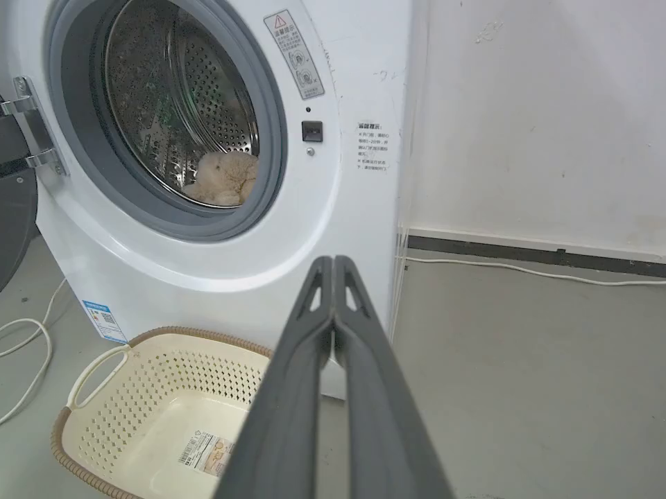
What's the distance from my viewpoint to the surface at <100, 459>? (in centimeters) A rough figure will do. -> 48 cm.
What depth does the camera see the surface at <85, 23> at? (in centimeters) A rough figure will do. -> 39 cm.
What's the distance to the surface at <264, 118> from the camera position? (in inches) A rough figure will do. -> 14 in.
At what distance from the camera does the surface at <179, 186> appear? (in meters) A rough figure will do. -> 0.61 m.
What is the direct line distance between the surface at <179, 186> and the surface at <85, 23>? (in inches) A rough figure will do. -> 11 in.
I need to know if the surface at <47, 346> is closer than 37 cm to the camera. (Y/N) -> N.
